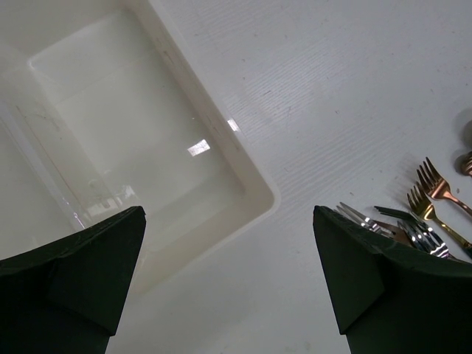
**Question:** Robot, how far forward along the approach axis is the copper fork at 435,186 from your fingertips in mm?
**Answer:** Approx. 119 mm.

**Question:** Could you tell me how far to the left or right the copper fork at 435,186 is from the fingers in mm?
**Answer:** 232 mm right.

